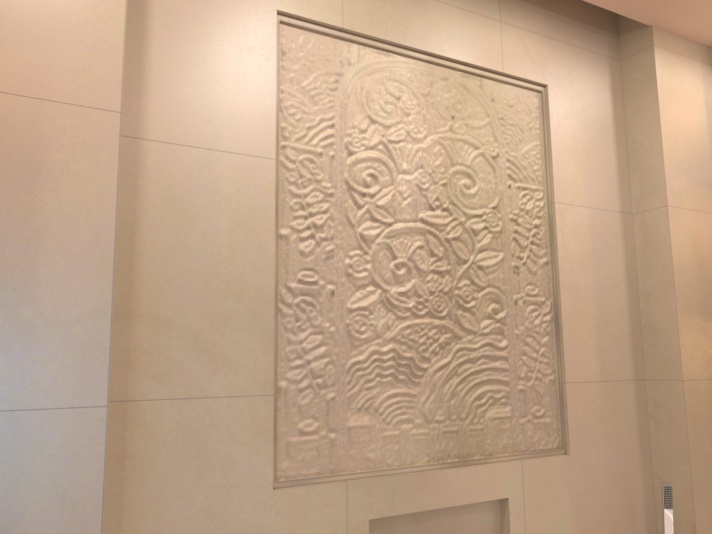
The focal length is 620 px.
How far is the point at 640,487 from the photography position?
7.34ft

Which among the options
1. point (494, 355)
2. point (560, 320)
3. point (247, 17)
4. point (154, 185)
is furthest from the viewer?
point (560, 320)

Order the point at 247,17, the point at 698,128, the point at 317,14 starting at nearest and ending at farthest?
the point at 247,17, the point at 317,14, the point at 698,128

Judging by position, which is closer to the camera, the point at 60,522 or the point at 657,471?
the point at 60,522

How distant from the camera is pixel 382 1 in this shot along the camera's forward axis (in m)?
1.96

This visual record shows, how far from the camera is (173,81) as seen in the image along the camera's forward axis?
5.23 ft

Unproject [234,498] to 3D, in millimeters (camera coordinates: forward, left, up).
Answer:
(1529, 301, -573)

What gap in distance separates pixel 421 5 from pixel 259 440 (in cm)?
146

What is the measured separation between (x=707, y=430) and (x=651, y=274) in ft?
1.94

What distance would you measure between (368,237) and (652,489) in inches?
57.1

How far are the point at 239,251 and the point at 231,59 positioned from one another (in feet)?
1.74

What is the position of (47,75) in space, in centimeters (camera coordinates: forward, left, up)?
(131, 65, 41)

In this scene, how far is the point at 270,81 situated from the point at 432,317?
2.81 ft

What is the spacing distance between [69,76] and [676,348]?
211cm

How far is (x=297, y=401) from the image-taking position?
167 centimetres

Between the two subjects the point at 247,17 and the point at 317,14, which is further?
the point at 317,14

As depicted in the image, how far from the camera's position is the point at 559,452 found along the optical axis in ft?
6.86

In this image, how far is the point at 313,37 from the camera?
185cm

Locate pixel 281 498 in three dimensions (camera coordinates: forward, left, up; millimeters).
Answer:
(1586, 191, -595)

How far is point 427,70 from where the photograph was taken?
6.72 ft

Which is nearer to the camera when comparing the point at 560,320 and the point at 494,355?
the point at 494,355

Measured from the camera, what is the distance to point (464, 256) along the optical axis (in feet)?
6.62

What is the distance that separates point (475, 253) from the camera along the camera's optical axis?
2.04 m
